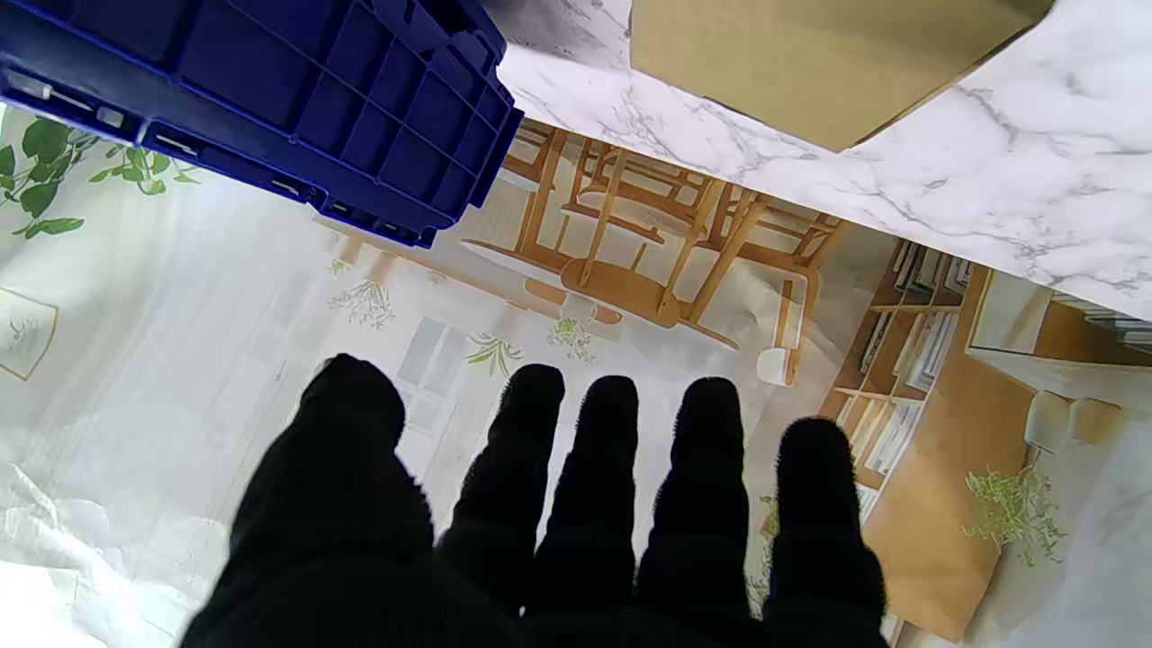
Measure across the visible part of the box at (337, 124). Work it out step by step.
Actual span ≈ 21.8 cm
Endpoints: (70, 124), (518, 124)
Span in pixels = 518 - 70 = 448 px
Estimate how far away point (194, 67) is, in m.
0.154
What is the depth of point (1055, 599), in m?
0.596
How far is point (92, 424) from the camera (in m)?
0.725
